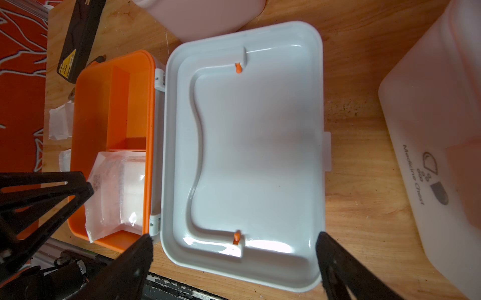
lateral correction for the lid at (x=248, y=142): right
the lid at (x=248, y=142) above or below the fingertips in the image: above
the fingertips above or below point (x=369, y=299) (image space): above
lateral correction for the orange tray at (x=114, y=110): left
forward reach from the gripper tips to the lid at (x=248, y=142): 102 millimetres
